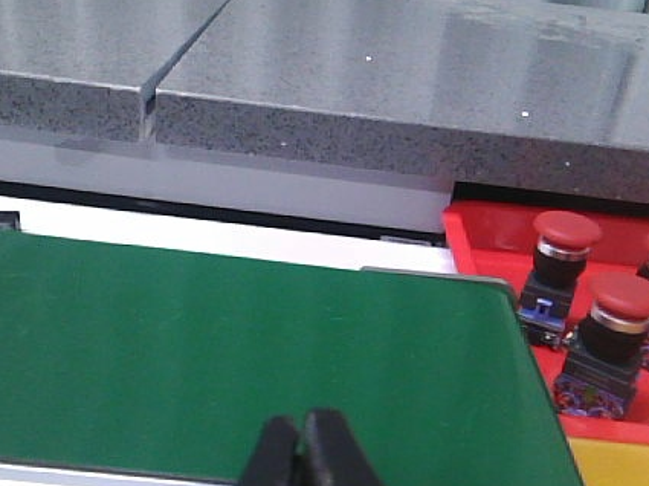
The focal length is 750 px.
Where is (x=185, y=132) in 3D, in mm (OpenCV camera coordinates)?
(-96, -76, 520)

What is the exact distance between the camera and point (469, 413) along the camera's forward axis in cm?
28.9

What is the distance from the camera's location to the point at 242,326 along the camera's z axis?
1.054ft

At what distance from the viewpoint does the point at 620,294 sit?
36.7 cm

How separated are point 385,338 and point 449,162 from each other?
22.8cm

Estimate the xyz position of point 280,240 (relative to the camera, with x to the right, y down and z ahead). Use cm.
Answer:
(-3.2, -0.2, 54.4)

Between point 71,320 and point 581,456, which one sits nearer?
point 71,320

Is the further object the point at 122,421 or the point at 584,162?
the point at 584,162

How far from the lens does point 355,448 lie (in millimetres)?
100

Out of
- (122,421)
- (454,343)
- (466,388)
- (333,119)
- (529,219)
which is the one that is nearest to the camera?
(122,421)

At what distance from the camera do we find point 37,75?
50.5 centimetres

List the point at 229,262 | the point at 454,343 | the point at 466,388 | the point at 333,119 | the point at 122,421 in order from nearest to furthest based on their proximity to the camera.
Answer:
1. the point at 122,421
2. the point at 466,388
3. the point at 454,343
4. the point at 229,262
5. the point at 333,119

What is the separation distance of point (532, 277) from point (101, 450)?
287mm

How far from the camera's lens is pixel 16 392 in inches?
10.56

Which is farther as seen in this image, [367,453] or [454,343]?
[454,343]

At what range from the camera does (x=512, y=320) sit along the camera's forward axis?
353 millimetres

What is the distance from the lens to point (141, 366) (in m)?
0.290

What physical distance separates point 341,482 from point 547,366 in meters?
0.375

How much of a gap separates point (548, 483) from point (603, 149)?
0.313 m

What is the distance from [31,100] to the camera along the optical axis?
51.1cm

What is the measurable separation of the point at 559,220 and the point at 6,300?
29.8cm

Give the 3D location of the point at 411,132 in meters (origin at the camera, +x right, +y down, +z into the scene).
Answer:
(0.059, -0.075, 0.514)

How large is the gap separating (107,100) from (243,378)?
0.939ft
